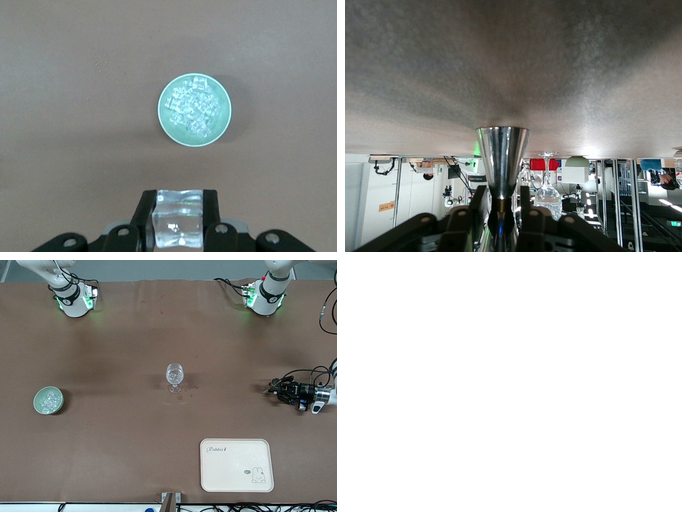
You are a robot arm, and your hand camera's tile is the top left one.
will need to grip the bowl located at [195, 109], how wide is it 13.6 cm.
Camera-to-bowl located at [195, 109] range? 56.7 cm.
